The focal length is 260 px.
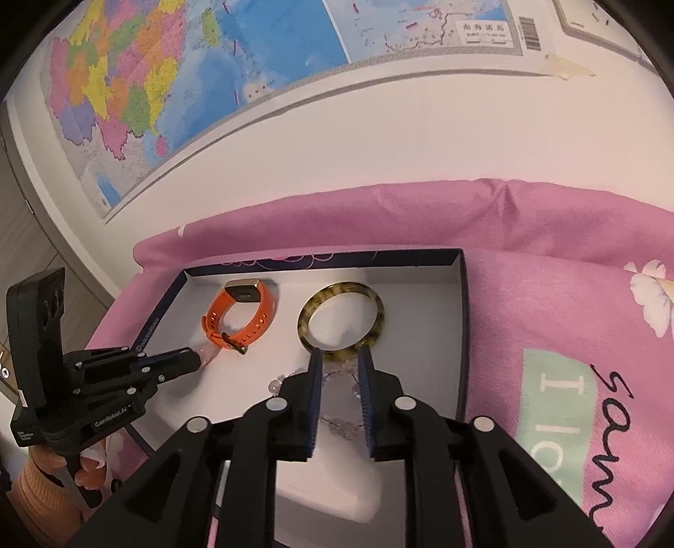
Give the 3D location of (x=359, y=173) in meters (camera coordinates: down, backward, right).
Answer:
(-0.109, -0.221, 0.020)

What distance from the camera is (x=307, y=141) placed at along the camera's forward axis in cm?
21.0

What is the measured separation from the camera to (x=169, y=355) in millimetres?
167

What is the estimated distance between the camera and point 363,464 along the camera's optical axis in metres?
0.114

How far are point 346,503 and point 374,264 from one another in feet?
0.499

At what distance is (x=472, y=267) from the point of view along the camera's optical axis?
0.163 metres

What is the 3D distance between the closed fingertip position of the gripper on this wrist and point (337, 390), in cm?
2.7

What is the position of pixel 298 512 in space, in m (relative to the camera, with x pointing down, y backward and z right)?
(0.122, -0.103, -0.022)

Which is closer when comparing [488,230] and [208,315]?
[488,230]

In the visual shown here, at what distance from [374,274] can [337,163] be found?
0.380 ft

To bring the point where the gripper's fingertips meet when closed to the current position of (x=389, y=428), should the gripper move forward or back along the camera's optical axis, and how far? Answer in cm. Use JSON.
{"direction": "back", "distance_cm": 5.9}

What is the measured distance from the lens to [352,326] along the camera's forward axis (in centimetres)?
17.5

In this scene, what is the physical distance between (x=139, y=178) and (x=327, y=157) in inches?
14.02

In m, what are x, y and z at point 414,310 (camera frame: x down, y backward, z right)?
(0.012, -0.166, 0.050)

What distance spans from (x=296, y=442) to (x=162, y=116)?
0.370 metres

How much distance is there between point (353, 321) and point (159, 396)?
0.656 ft

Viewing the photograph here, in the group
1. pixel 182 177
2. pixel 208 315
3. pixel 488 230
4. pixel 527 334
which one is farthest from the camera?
pixel 182 177

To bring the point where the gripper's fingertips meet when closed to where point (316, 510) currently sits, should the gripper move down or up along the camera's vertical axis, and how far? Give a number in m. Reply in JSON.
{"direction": "down", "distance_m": 0.081}

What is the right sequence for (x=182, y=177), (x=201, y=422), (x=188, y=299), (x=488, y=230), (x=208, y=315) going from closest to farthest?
(x=201, y=422)
(x=488, y=230)
(x=208, y=315)
(x=188, y=299)
(x=182, y=177)

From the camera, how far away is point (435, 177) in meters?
0.196

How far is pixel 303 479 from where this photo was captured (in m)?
0.116

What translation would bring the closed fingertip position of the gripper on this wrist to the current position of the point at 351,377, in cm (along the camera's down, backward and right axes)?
(1.4, -1.6, 0.6)

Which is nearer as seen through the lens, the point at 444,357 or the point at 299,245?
the point at 444,357

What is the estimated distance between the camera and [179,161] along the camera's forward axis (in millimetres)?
269

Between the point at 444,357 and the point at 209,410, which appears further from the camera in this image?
the point at 209,410

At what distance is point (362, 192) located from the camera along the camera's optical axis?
0.223m

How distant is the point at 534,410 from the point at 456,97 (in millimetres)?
212
